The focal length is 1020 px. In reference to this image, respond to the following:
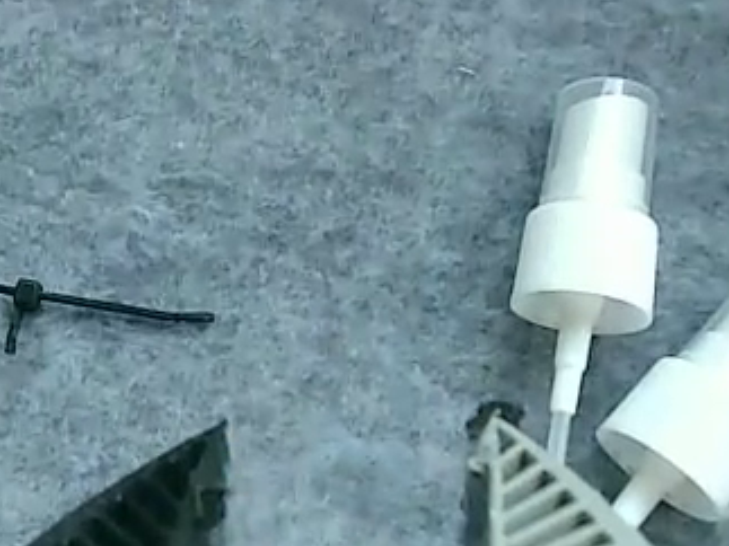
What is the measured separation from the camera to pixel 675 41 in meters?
0.202

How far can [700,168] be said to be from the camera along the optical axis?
0.642 ft

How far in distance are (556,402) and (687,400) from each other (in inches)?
0.78

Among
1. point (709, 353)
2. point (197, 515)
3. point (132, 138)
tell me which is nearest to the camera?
point (197, 515)

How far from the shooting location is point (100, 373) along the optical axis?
0.181 meters

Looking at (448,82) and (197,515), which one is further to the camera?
(448,82)

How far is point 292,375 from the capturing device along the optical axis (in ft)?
0.599

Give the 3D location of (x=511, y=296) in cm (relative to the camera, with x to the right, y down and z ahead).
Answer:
(2.6, 0.4, 18.8)

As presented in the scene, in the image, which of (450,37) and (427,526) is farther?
(450,37)

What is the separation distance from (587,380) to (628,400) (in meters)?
0.014

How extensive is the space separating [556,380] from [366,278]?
3.8 centimetres

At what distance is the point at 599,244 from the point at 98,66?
0.100 m

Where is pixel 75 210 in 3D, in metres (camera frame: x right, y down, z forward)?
(-0.055, -0.012, 0.189)

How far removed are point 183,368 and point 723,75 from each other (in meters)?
0.114

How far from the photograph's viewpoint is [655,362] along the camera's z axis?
0.175m

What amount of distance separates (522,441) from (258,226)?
7.7 centimetres

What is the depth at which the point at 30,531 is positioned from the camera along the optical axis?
174 mm

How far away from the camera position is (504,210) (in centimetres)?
19.2

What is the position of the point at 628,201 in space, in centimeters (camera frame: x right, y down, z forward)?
(4.4, -1.2, 17.6)

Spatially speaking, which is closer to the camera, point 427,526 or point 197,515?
point 197,515

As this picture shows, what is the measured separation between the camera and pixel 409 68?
0.650 ft

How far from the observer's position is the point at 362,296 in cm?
18.7

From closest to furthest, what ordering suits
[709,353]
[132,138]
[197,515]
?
[197,515] → [709,353] → [132,138]
